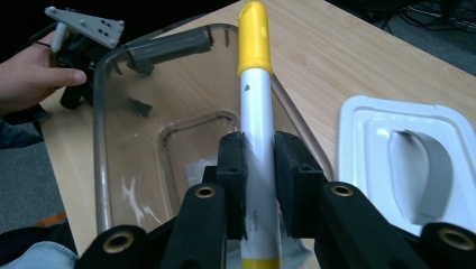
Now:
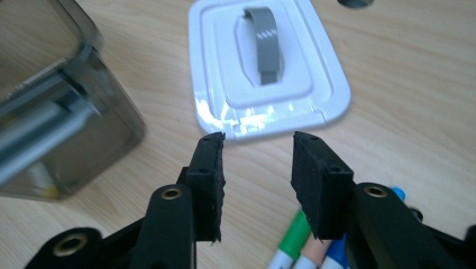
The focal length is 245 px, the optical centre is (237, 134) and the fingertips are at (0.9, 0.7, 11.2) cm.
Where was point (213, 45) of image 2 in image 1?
[363, 153]
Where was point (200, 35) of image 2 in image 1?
[351, 136]
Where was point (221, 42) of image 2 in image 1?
[372, 153]
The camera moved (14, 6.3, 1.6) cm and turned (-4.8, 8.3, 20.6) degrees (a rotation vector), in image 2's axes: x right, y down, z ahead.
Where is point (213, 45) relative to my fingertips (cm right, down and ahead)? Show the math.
In image 1: (363, 153)
Lens distortion: small
With the camera's turn undone = (363, 153) rotated by (4.8, -8.3, -20.6) degrees = (317, 95)
Disparity in x = 317 - 213 = 104 px
Pixels from centre = 317 - 237 = 80 px
Depth = (focal length × move right - pixels from centre × move ahead) / disparity = (245 × 14 - 80 × 1.6) / 104 = (3430 - 128) / 104 = 3302 / 104 = 31.8 cm
Right of the camera = (x - centre x) × depth / focal length = (213 - 237) × 31.8 / 245 = -3.1 cm
Down from the camera = (y - centre y) × depth / focal length = (45 - 134) × 31.8 / 245 = -11.6 cm
From the fingertips = (right, down, depth) - fingertips = (-3.1, -11.6, 31.8) - (0.9, 0.7, 11.2) = (-4.0, -12.3, 20.6) cm
Would closing now pinch that exact spot? no
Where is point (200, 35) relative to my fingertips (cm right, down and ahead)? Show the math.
In image 1: (351, 136)
Lens distortion: small
With the camera's turn undone = (351, 136) rotated by (4.8, -8.3, -20.6) degrees = (302, 84)
Disparity in x = 302 - 200 = 102 px
Pixels from centre = 302 - 237 = 65 px
Depth = (focal length × move right - pixels from centre × move ahead) / disparity = (245 × 14 - 65 × 1.6) / 102 = (3430 - 104) / 102 = 3326 / 102 = 32.6 cm
Right of the camera = (x - centre x) × depth / focal length = (200 - 237) × 32.6 / 245 = -4.9 cm
Down from the camera = (y - centre y) × depth / focal length = (35 - 134) × 32.6 / 245 = -13.2 cm
From the fingertips = (right, down, depth) - fingertips = (-4.9, -13.2, 32.6) - (0.9, 0.7, 11.2) = (-5.8, -13.9, 21.4) cm
Would closing now pinch that exact spot? no
